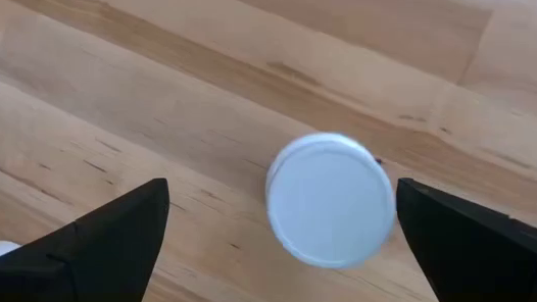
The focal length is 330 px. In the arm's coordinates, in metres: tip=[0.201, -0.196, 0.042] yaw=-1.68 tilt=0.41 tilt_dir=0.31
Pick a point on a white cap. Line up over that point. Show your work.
White cap: pixel (330, 201)
Spot straight below the gripper: (288, 190)
Gap right in the image ≈ 0.013 m
Gap up in the image ≈ 0.000 m
Image right, in the arm's axes = (cos(yaw), sin(yaw)) = (cos(-1.68), sin(-1.68)) = (-0.109, -0.994)
Image up, in the arm's axes = (-sin(yaw), cos(yaw)) = (0.994, -0.109)
Move = gap right × image right + gap up × image up = 0.013 × (-0.109, -0.994) + 0.000 × (0.994, -0.109) = (-0.001, -0.013) m
New position = tip + move = (0.201, -0.196) + (-0.001, -0.013) = (0.200, -0.209) m
Distance to move = √((-0.001)² + (-0.013)²) = 0.013 m
Lined up before the move (within 0.02 m)? 0.013 < 0.02, so yes
